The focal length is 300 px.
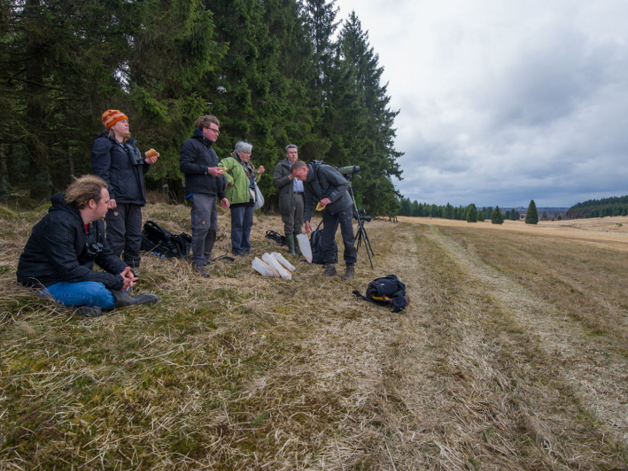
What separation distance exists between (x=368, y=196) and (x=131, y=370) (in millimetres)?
24858

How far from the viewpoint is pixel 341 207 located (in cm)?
560

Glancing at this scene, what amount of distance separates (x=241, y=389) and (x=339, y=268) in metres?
4.11

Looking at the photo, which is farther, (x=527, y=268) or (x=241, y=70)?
(x=241, y=70)

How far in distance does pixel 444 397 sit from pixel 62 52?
406 inches

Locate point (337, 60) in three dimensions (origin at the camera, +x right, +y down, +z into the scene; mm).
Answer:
(1634, -11846, 20545)

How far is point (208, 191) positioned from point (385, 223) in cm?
2152

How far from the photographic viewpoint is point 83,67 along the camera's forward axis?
775 cm

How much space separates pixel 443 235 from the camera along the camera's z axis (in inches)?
679

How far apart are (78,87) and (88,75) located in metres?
0.56

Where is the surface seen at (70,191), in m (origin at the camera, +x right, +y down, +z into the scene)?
(-2.13, -0.38, 2.71)

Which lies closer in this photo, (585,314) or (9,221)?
(585,314)

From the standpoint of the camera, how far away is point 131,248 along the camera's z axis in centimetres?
422

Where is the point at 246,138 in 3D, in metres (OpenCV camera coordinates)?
(-2.83, -4.07, 12.77)

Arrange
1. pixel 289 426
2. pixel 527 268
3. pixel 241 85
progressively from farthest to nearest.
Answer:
pixel 241 85, pixel 527 268, pixel 289 426

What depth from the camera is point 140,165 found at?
4.13m

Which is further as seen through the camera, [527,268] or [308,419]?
[527,268]

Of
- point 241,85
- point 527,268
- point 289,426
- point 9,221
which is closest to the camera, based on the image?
point 289,426

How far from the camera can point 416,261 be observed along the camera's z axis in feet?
26.1

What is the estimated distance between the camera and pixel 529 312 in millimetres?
4304

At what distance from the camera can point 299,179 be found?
5.48 metres

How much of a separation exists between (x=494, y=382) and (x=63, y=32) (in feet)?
35.3

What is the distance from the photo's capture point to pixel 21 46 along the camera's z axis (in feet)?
23.6
